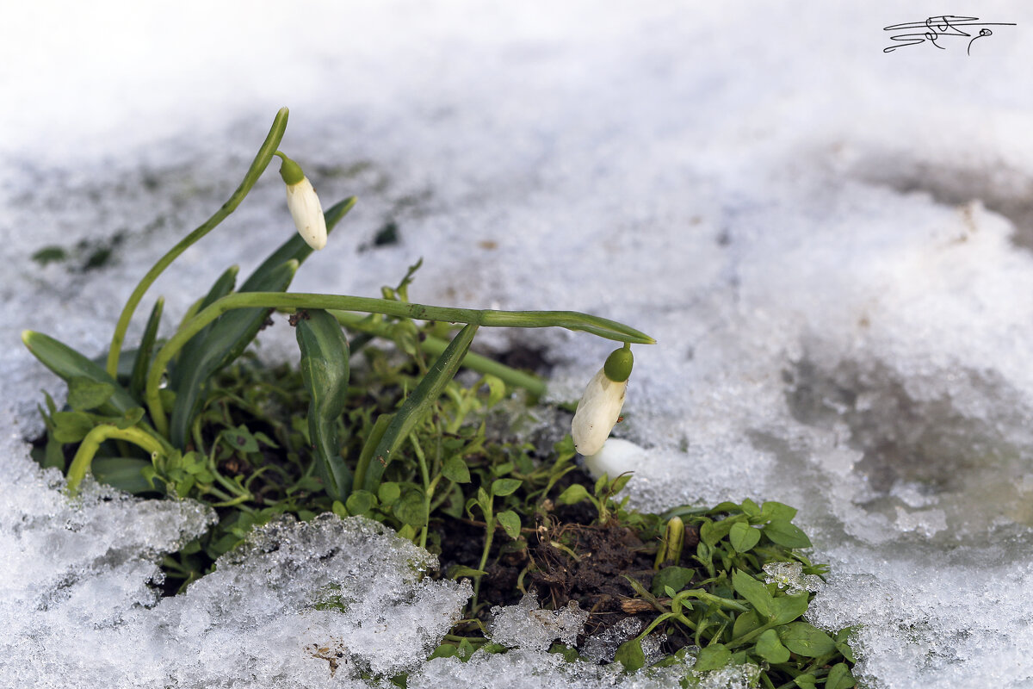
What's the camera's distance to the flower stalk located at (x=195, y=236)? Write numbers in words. Ten inches.
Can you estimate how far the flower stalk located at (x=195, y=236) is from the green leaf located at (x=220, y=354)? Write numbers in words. One inch.
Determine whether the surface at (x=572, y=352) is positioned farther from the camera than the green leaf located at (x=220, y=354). Yes.
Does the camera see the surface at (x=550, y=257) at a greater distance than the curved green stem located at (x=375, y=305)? Yes.
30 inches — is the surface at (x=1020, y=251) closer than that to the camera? Yes.
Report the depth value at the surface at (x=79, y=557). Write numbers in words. Ten inches.
